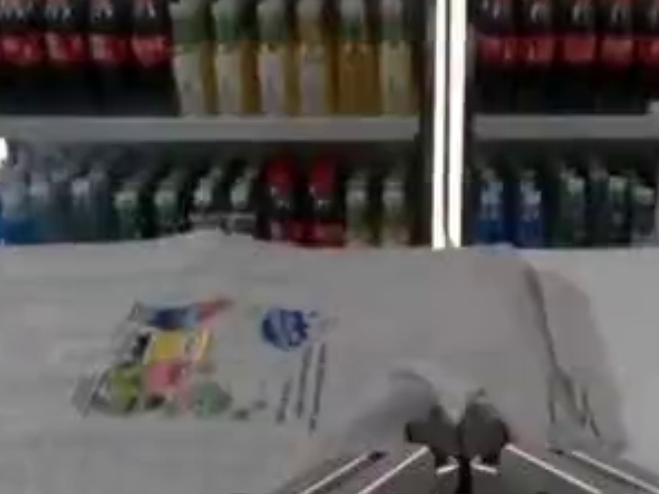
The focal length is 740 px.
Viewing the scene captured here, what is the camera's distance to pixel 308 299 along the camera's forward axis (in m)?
0.554

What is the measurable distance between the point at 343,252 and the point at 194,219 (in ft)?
2.775

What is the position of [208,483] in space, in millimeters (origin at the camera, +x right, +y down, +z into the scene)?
(-60, 119, 378)

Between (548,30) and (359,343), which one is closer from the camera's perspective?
(359,343)

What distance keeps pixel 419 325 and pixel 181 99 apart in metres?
0.967

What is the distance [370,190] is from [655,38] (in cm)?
59.6

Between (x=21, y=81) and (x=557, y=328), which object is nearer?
(x=557, y=328)

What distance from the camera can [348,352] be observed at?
485mm

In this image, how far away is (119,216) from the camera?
4.763ft

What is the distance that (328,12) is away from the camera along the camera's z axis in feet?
4.350

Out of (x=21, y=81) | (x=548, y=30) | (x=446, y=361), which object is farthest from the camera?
(x=21, y=81)

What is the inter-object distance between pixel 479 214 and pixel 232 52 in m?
0.528

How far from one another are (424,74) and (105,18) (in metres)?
0.552

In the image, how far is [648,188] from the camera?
53.91 inches

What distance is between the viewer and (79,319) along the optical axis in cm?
54.9

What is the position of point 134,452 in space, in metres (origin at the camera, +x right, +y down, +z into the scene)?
(-0.102, 0.110, 0.406)

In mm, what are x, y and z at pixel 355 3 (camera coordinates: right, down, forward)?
(49, -420, 1295)

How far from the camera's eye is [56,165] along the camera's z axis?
1596 millimetres

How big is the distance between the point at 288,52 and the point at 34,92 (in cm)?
46.0

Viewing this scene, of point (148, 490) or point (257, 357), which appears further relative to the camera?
point (257, 357)

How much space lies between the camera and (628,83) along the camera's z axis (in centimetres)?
128.2

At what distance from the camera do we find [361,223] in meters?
1.403

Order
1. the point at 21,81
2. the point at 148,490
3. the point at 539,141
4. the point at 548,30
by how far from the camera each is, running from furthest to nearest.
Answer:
the point at 539,141
the point at 21,81
the point at 548,30
the point at 148,490
